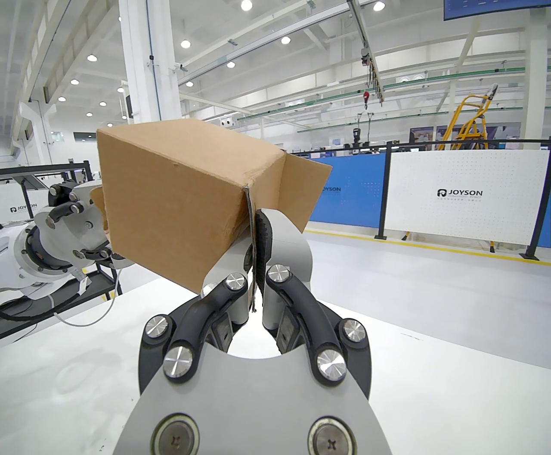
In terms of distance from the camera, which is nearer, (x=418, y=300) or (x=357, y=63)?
(x=418, y=300)

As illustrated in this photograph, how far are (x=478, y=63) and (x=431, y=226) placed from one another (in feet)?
13.638

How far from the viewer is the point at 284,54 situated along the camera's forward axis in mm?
4720

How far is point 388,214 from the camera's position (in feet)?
8.022

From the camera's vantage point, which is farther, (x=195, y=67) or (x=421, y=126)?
(x=195, y=67)

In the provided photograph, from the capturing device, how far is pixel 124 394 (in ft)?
1.001

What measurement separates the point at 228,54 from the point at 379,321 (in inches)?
215.84

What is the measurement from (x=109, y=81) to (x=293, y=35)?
4279 mm

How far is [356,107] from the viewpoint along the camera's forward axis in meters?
4.833

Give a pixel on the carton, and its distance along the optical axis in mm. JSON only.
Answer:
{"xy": [172, 193], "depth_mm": 107}

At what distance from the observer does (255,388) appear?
0.184 feet

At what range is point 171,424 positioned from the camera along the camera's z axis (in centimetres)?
4.7

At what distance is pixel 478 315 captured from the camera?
3.980 ft

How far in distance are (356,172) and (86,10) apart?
4.900 metres

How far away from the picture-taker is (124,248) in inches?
5.47

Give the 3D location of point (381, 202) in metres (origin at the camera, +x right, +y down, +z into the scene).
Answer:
(1.388, -0.205, 2.458)

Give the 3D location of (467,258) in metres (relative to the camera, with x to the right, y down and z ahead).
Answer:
(1.948, 0.367, 1.895)
